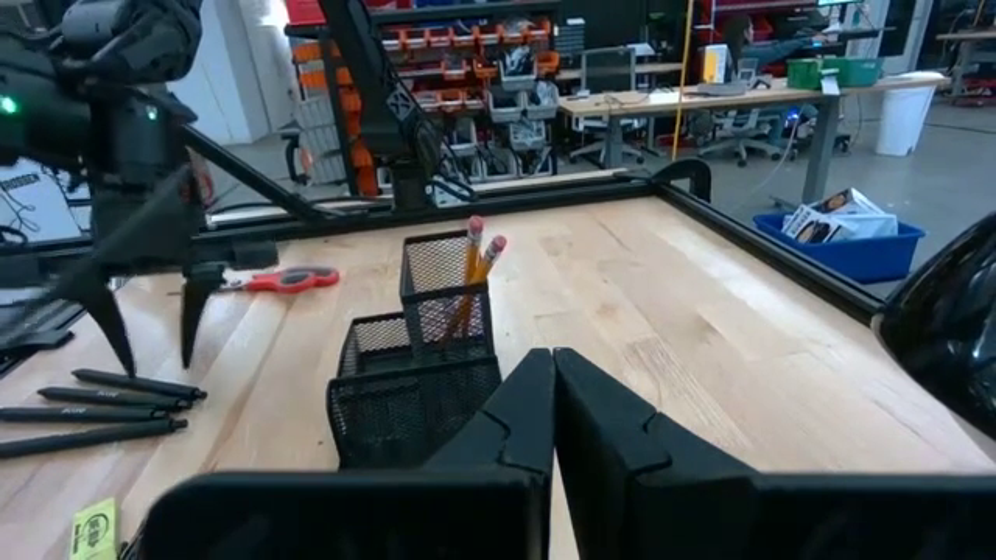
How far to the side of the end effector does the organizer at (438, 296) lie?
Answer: 0.049 m left.
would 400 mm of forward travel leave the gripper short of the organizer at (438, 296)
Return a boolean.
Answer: False
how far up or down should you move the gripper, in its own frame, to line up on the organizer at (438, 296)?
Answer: 0.060 m down.
